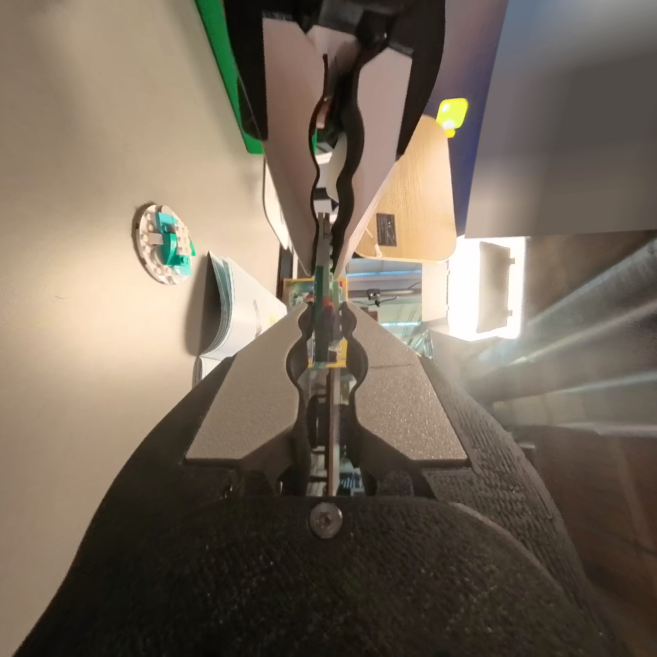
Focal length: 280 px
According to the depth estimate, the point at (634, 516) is 2302 mm from the camera.
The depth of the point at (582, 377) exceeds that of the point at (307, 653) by 2466 mm.
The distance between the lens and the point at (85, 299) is 162 mm.
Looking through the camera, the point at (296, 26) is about 109 mm away.
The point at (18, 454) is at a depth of 128 mm.
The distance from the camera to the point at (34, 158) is 138 mm.
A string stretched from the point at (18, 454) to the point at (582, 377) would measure 3435 mm.
